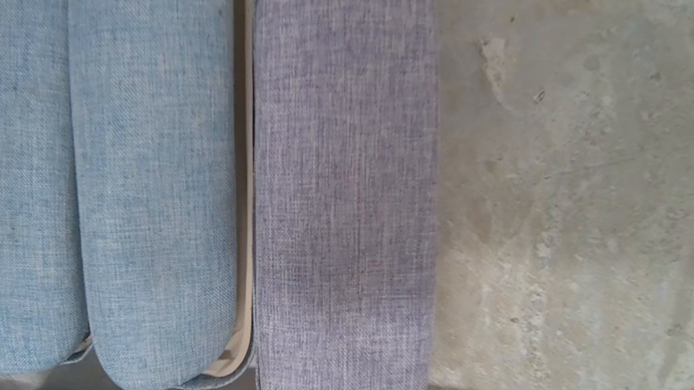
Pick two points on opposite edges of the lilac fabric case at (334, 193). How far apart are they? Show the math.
Physical size ~ 5.8 cm
Opposite edges: (256, 193), (436, 193)
Size in pixels = 436 - 256 = 180 px
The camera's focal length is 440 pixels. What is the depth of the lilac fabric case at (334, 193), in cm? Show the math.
Depth = focal length * physical size / size in pixels = 440 * 5.8 / 180 = 14.2 cm
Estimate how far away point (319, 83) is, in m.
0.14
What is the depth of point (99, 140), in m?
0.15
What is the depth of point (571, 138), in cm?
16.1
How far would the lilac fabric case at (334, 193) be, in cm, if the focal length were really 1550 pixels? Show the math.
Depth = focal length * physical size / size in pixels = 1550 * 5.8 / 180 = 49.9 cm
